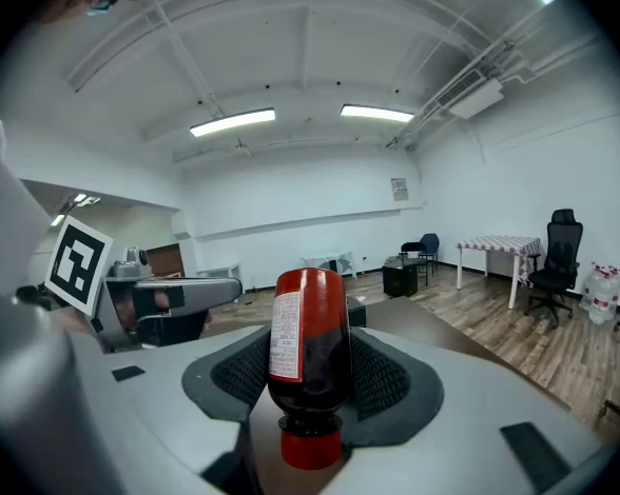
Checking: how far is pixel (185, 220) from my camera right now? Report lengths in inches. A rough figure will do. 129 in
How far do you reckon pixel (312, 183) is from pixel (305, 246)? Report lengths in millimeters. 1483 mm
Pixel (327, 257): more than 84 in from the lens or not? yes
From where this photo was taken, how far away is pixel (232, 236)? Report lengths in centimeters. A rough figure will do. 361 cm
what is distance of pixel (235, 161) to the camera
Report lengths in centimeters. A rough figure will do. 340 cm
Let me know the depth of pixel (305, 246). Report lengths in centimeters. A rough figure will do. 373 cm
